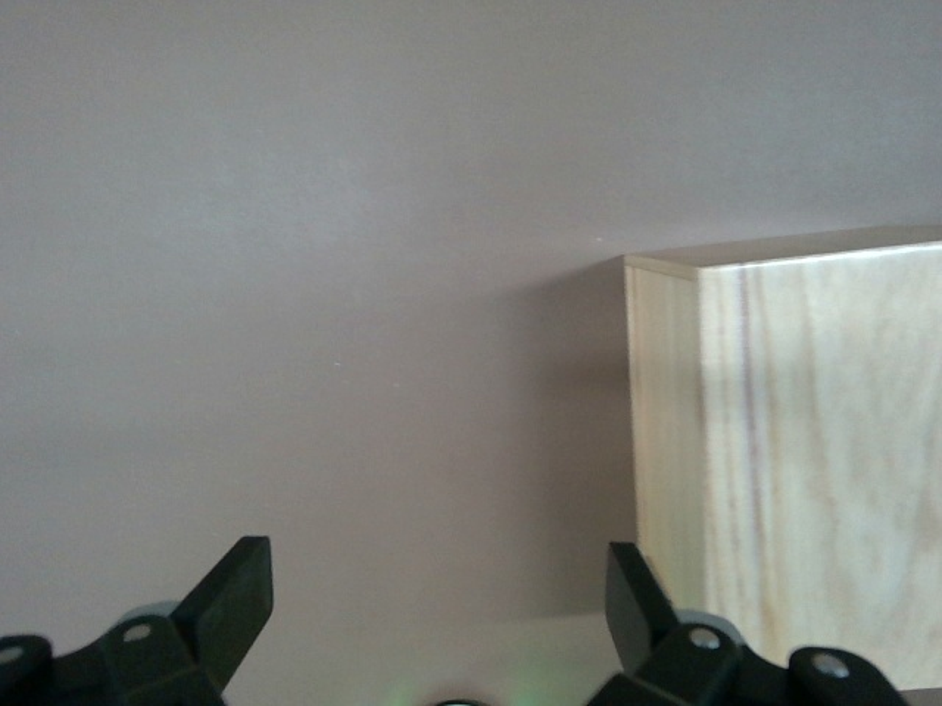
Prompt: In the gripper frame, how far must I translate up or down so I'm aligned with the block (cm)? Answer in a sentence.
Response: In the eye-in-hand camera, the up/down gap between the gripper's aim and the block is 4.7 cm up.

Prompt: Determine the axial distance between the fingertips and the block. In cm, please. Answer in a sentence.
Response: Along the tool axis, the block sits beyond the tool tip by 22.3 cm.

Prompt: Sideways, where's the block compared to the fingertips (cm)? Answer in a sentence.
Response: For the fingers to line up with the block, the hand should shift 22.0 cm right.

